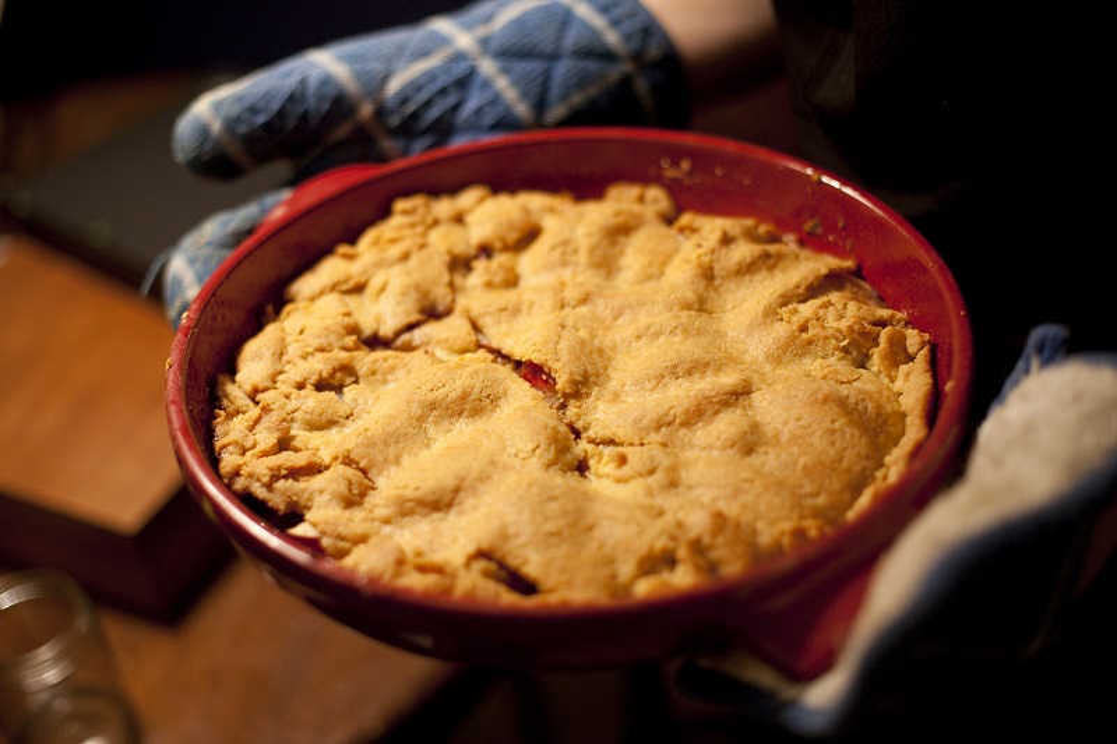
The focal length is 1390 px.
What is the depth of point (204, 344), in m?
0.493
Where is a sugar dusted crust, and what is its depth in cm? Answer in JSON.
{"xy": [571, 395], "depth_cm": 47.6}
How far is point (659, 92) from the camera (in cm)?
60.1
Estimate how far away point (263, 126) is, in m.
0.578
